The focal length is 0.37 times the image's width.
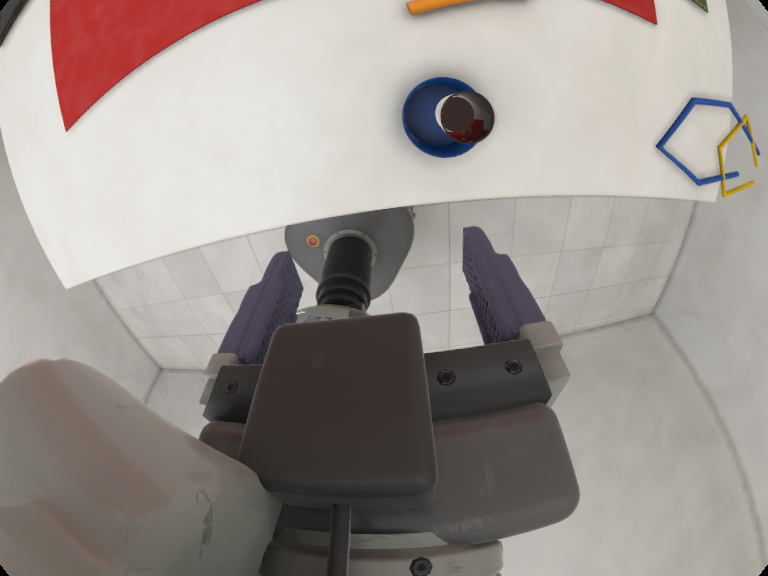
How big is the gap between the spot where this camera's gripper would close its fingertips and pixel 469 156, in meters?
0.29

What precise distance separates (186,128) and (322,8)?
10.31 inches

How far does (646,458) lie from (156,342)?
3.49 meters

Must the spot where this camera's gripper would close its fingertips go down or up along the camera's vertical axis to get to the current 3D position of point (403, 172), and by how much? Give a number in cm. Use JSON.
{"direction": "up", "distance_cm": 14.7}

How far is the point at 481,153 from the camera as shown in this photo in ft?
1.18

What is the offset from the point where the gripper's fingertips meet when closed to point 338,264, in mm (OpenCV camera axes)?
(-130, -53, 674)

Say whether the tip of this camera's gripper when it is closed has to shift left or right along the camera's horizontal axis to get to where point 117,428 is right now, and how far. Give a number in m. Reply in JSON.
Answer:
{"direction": "left", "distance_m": 0.028}

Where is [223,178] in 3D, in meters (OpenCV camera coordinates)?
(-0.248, -0.169, 0.370)

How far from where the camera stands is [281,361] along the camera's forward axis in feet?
0.17

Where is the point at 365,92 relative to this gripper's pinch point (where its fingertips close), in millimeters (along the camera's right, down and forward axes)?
(-20, -237, 152)

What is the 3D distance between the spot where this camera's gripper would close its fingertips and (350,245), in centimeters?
78.0

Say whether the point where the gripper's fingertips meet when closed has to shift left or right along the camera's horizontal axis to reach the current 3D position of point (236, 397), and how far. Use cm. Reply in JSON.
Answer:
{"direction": "left", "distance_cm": 3.8}

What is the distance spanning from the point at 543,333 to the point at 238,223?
1.517 ft

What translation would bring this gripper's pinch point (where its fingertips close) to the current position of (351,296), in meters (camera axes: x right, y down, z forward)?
(-0.084, 0.039, 0.603)

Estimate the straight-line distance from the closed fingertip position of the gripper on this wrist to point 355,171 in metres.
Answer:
0.27

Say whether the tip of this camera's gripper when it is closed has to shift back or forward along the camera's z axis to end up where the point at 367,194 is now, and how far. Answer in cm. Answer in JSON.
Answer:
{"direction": "forward", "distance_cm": 24.3}

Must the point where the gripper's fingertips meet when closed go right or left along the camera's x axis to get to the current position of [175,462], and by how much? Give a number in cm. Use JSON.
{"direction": "left", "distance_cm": 2.0}

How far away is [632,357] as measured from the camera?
144.1 centimetres

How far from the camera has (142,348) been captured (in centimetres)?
182.0

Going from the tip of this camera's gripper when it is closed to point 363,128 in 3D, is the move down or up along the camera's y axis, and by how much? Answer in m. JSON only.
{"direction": "up", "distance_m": 0.197}
